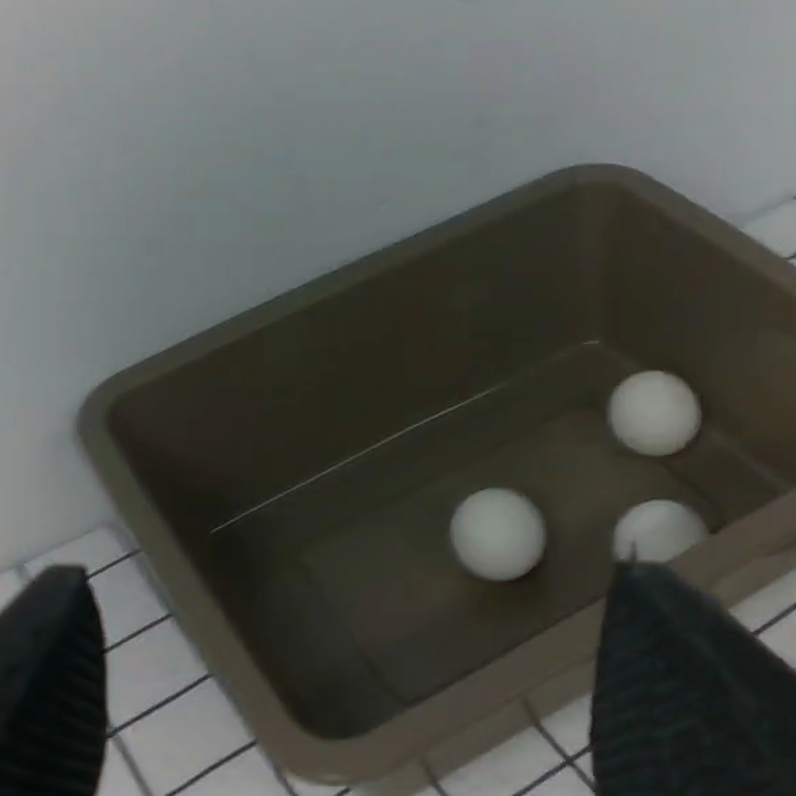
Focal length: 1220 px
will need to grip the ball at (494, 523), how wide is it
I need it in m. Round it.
roughly 0.04 m
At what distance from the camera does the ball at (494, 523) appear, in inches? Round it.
roughly 20 in
